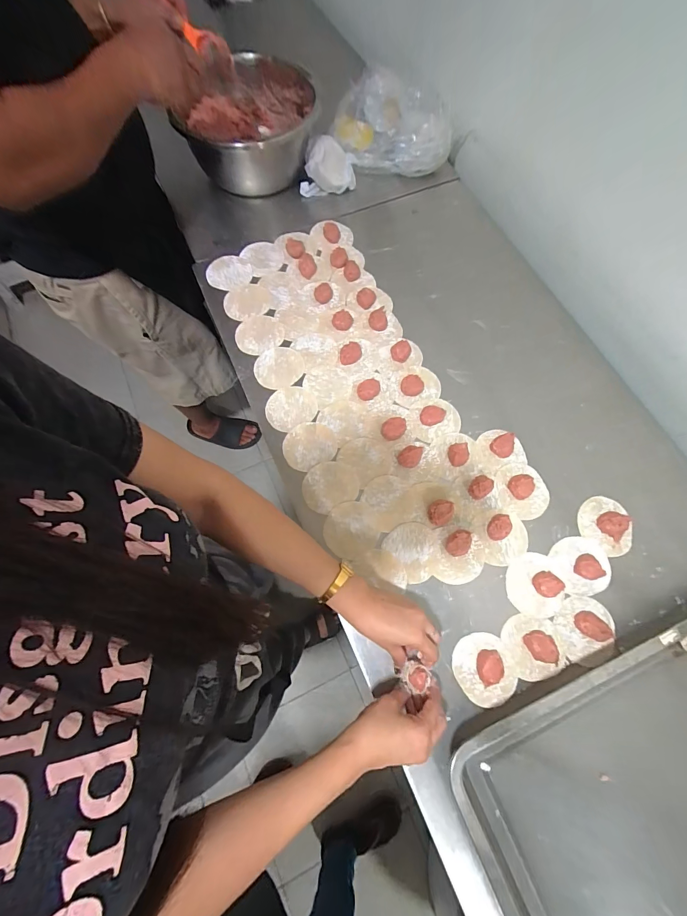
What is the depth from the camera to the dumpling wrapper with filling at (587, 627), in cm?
48.8
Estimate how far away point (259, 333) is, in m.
0.638
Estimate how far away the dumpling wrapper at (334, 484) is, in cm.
55.3
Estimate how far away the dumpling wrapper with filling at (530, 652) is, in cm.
47.7
